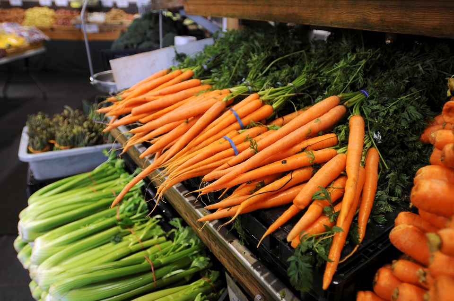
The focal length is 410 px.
whats closer to the camera the spot at pixel (117, 219) or the plastic container spot at pixel (117, 219)
Could you tell me how far apart the spot at pixel (117, 219) and the plastic container at pixel (61, 159) really are (cm)? 40
What is the Euclidean distance between the spot at pixel (384, 196) and the spot at pixel (365, 65) (cm)? 38
How much greater is the camera distance to the spot at pixel (277, 48) than to the spot at pixel (384, 196) (cm)? 48
Guess how far the spot at pixel (365, 65) is from the lens. (Unit: cm) 102
